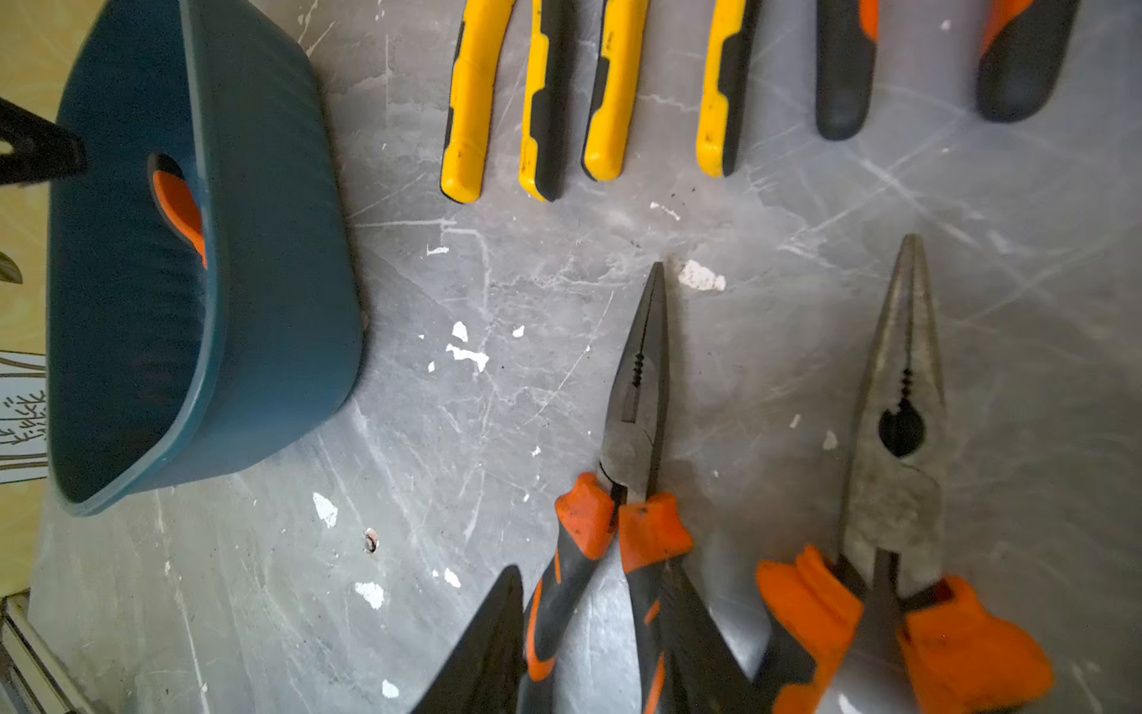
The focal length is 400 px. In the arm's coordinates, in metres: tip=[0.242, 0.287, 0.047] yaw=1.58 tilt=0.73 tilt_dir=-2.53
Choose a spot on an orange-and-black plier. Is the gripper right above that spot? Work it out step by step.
Orange-and-black plier: pixel (612, 501)
Going straight down, the gripper lands at: (621, 557)
Error right in the picture ≈ -0.005 m
Error up in the picture ≈ 0.013 m
Picture right, in the arm's axes = (cos(yaw), sin(yaw)) = (cos(1.58), sin(1.58)) = (-0.009, 1.000)
Picture up, in the arm's axes = (-sin(yaw), cos(yaw)) = (-1.000, -0.009)
Move = error right * picture right + error up * picture up = -0.005 * (-0.009, 1.000) + 0.013 * (-1.000, -0.009) = (-0.013, -0.005) m
Goal = tip + move = (0.242, 0.287) + (-0.013, -0.005) = (0.229, 0.282) m
Length of the move = sqrt((-0.013)^2 + (-0.005)^2) = 0.014 m
Lined up (within 0.02 m)? 0.014 < 0.02, so yes
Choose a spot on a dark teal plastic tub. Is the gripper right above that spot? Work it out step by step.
Dark teal plastic tub: pixel (188, 325)
Going straight down, the gripper lands at: (621, 557)
Error right in the picture ≈ -0.296 m
Error up in the picture ≈ 0.087 m
Picture right, in the arm's axes = (cos(yaw), sin(yaw)) = (cos(1.58), sin(1.58)) = (-0.009, 1.000)
Picture up, in the arm's axes = (-sin(yaw), cos(yaw)) = (-1.000, -0.009)
Move = error right * picture right + error up * picture up = -0.296 * (-0.009, 1.000) + 0.087 * (-1.000, -0.009) = (-0.084, -0.297) m
Goal = tip + move = (0.242, 0.287) + (-0.084, -0.297) = (0.158, -0.010) m
Length of the move = sqrt((-0.084)^2 + (-0.297)^2) = 0.309 m
Lined up (within 0.02 m)? 0.309 >= 0.02, so no
